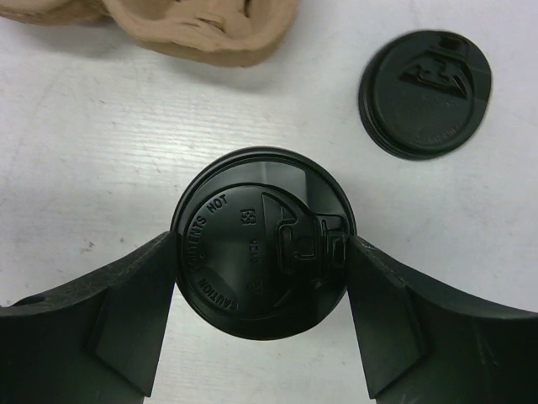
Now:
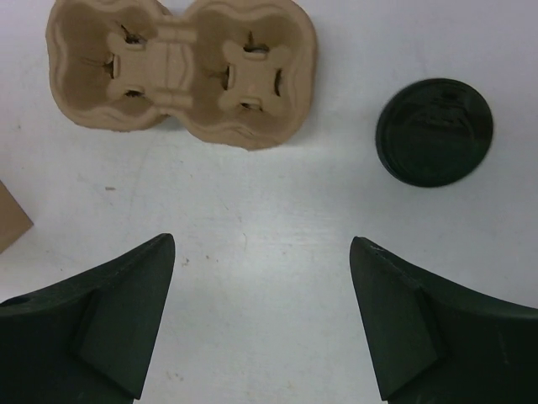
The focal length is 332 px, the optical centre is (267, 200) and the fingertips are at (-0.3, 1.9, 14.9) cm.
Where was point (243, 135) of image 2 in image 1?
[200, 33]
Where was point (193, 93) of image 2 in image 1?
out of view
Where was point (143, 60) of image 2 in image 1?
out of view
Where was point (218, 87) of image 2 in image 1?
out of view
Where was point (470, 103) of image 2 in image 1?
[470, 58]
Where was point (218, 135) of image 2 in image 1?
[164, 30]
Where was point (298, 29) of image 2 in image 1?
out of view
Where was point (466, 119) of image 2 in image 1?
[464, 77]
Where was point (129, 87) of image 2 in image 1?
out of view
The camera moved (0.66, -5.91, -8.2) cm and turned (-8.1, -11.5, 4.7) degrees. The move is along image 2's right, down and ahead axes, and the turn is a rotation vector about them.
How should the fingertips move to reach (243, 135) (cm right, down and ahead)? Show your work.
Same point in image 1: (200, 33)
Lens distortion: small
With the camera's turn undone = (200, 33) rotated by (8.1, 11.5, -4.7) degrees = (249, -22)
Shift in y = -22 - 135 = -157 px
Pixels from centre = -22 - 200 = -222 px
Depth = (focal length * move down - pixels from centre * move ahead) / shift = (332 * (-5.91) - (-222) * (-8.2)) / (-157) = (-1962.12 - 1820.4) / (-157) = -3782.52 / (-157) = 24.1 cm
Right of the camera = (x - centre x) * depth / focal length = (243 - 267) * 24.1 / 332 = -1.7 cm
Down from the camera = (y - centre y) * depth / focal length = (135 - 200) * 24.1 / 332 = -4.7 cm
Offset = (right, down, depth) - fingertips = (-1.7, -4.7, 24.1) - (-0.3, 1.9, 14.9) = (-1.4, -6.6, 9.2) cm
Would closing now pinch that exact spot? no
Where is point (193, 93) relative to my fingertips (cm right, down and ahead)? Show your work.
Same point in image 1: out of view, so can't triangulate
Estimated depth ~ 25.6 cm
Right of the camera = (x - centre x) * depth / focal length = (193 - 267) * 25.6 / 332 = -5.7 cm
Down from the camera = (y - centre y) * depth / focal length = (93 - 200) * 25.6 / 332 = -8.3 cm
Offset = (right, down, depth) - fingertips = (-5.7, -8.3, 25.6) - (-0.3, 1.9, 14.9) = (-5.4, -10.2, 10.7) cm
Would closing now pinch that exact spot? no
